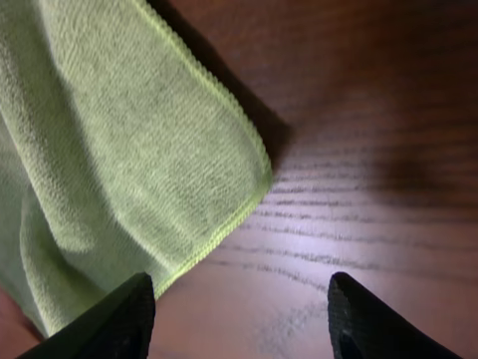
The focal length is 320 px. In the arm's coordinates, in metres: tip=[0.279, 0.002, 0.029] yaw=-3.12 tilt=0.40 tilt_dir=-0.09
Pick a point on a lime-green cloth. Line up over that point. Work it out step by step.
Lime-green cloth: at (97, 169)
Where the gripper would land: (278, 227)
Error right in the picture ≈ -0.093 m
Error up in the picture ≈ 0.012 m
Picture right, in the arm's axes = (cos(yaw), sin(yaw)) = (cos(-3.12), sin(-3.12)) = (-1.000, -0.022)
Picture up, in the arm's axes = (-sin(yaw), cos(yaw)) = (0.022, -1.000)
Move = error right × picture right + error up × picture up = -0.093 × (-1.000, -0.022) + 0.012 × (0.022, -1.000) = (0.093, -0.010) m
Target = tip + move = (0.279, 0.002) + (0.093, -0.010) = (0.372, -0.008) m
Length of the move = √(0.093² + (-0.010)²) = 0.094 m
Lined up before moving (within 0.02 m)? 0.094 ≥ 0.02, so no
